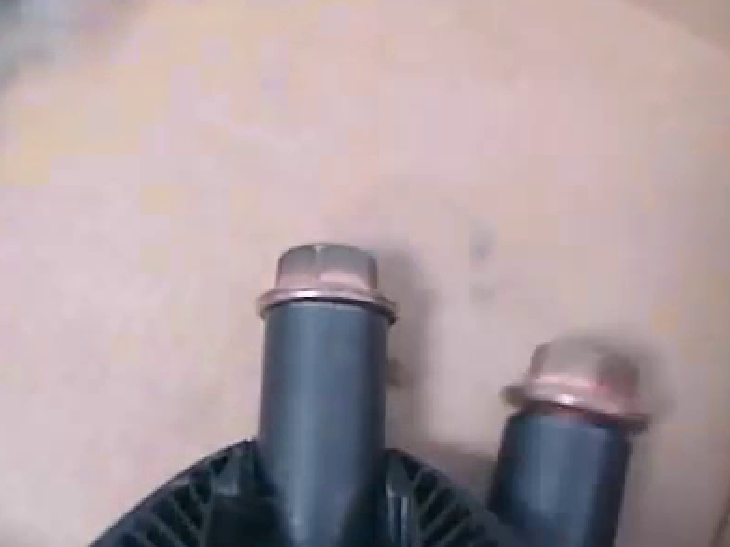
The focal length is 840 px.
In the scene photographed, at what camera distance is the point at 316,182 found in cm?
16.4

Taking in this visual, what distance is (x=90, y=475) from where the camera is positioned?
147mm

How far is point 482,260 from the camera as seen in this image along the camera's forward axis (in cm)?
15.8

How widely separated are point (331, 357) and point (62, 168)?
7.8 cm

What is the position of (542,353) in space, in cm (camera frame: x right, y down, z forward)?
(3.1, 1.4, 14.7)

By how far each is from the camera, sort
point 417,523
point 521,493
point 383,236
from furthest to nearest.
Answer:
point 383,236
point 521,493
point 417,523

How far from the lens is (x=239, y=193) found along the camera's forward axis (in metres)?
0.164

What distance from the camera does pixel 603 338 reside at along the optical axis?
15.1 cm

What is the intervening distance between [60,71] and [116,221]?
35 mm

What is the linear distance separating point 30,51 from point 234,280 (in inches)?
2.58

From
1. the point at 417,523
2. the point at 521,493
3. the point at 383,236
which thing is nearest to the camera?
the point at 417,523

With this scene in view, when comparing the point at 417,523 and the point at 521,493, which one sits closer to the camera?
the point at 417,523

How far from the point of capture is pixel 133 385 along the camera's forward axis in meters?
0.153

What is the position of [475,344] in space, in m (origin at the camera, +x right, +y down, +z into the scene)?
(0.020, 0.013, 0.152)

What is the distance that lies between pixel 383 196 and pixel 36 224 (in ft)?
0.220

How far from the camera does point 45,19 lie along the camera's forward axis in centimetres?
17.8

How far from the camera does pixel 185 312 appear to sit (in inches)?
6.18

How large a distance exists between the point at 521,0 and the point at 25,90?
0.333 ft

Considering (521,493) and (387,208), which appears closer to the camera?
(521,493)

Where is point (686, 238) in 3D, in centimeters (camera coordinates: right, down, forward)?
(5.9, -0.6, 15.7)

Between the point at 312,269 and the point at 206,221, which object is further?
the point at 206,221

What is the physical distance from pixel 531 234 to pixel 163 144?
74mm

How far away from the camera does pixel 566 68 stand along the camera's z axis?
17.0 centimetres
